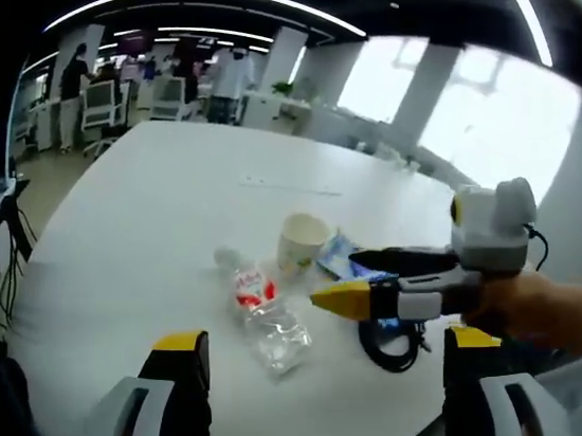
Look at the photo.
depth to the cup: 12 inches
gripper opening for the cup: 2 inches
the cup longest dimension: 4 inches
